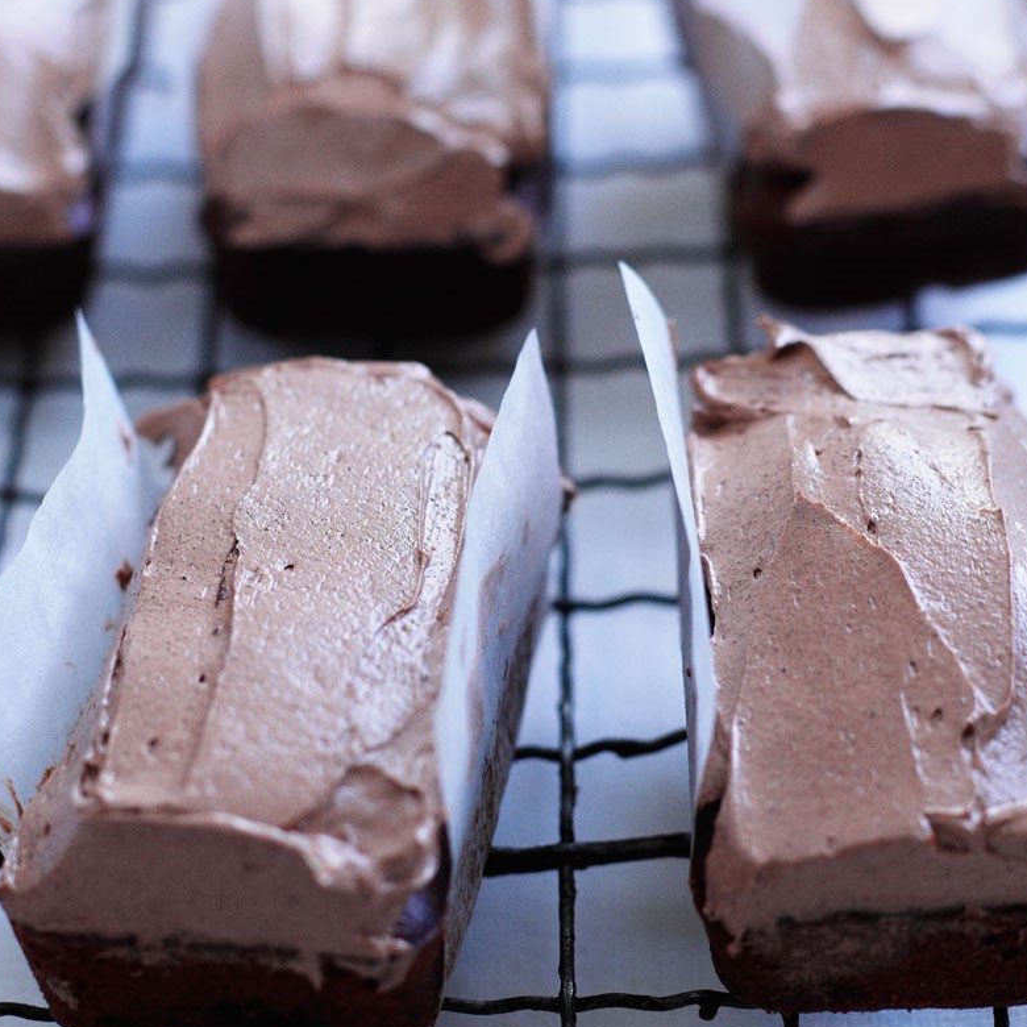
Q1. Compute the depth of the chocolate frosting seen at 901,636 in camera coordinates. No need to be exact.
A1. about 36 centimetres

